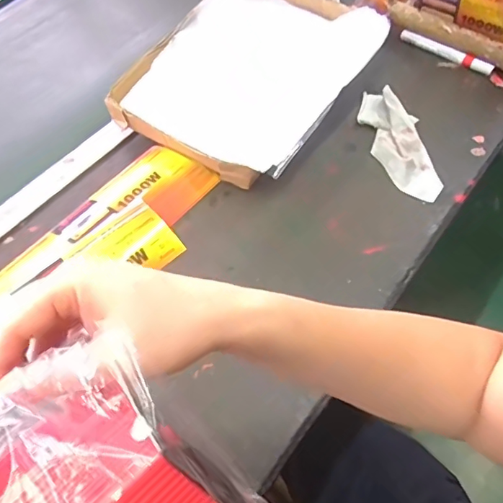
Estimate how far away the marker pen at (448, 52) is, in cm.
72.3
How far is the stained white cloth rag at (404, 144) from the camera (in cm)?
62.9
